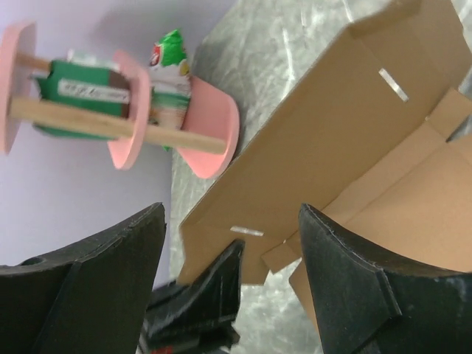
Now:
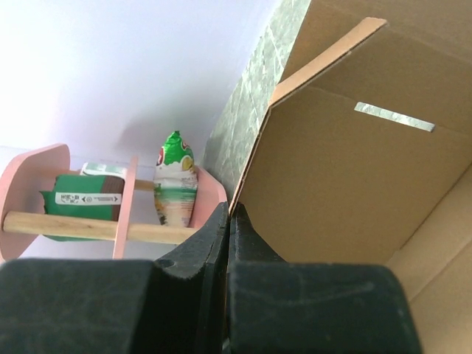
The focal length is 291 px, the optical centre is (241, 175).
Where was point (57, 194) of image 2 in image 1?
[61, 83]
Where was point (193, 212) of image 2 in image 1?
[185, 121]
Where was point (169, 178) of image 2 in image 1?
[164, 82]
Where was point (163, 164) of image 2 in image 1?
[159, 65]
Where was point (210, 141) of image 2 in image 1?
[203, 47]
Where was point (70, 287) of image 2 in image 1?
on the gripper
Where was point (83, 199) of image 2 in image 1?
[91, 93]
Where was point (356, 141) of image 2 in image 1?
out of view
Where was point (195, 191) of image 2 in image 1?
[189, 99]
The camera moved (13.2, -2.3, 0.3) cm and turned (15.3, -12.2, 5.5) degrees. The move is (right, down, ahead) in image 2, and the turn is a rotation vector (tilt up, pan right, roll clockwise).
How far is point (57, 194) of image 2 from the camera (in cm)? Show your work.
Match in image 1: (61, 83)
Lens distortion: small
Corrected for the turn = (61, 83) rotated by (-15.3, 12.2, -5.5) degrees = (139, 181)
Disparity in x = 139 − 57 = 82 px
Pixels from centre = 139 − 241 = -102 px
Depth = (focal length × move right − pixels from centre × move ahead) ÷ disparity = (291 × 13.2 − (-102) × 0.3) ÷ 82 = (3841.2 − (-30.6)) ÷ 82 = 3871.8 ÷ 82 = 47.2 cm
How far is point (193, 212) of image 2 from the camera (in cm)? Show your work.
Match in image 1: (185, 121)
Lens distortion: small
Corrected for the turn = (185, 121) rotated by (-15.3, 12.2, -5.5) degrees = (247, 202)
Disparity in x = 247 − 193 = 54 px
Pixels from centre = 247 − 241 = 6 px
Depth = (focal length × move right − pixels from centre × move ahead) ÷ disparity = (291 × 13.2 − 6 × 0.3) ÷ 54 = (3841.2 − 1.8) ÷ 54 = 3839.4 ÷ 54 = 71.1 cm
